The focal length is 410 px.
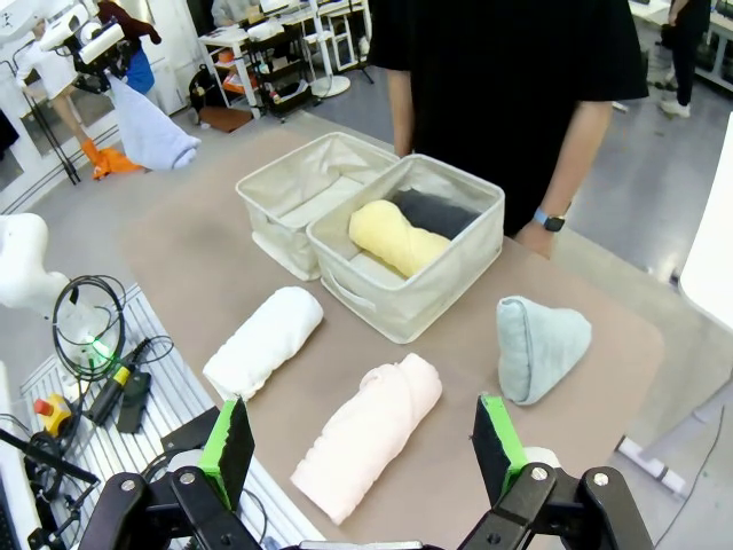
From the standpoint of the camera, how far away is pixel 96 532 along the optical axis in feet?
0.226

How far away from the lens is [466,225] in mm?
717

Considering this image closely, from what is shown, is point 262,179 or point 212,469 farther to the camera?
point 262,179

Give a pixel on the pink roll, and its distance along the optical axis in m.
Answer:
(369, 435), 0.497 m

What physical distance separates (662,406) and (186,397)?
5.489 feet

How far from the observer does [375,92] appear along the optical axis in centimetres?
321.2

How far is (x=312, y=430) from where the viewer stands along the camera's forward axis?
590 mm

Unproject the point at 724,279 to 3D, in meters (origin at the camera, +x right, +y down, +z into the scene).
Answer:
(0.738, -0.011, 0.632)

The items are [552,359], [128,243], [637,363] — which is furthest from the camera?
[128,243]

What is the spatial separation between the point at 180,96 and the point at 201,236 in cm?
376.7

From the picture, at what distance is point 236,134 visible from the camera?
121.09 inches

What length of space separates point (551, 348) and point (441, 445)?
20.1 cm

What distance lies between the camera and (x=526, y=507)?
8.4 centimetres

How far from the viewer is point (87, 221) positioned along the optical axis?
8.907 feet

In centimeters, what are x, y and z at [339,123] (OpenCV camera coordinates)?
(-20.4, -119.1, 292.9)

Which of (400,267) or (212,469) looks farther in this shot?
(400,267)

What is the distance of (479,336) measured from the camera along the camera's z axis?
0.648 metres

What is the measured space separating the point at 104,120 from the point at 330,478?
14.338 ft
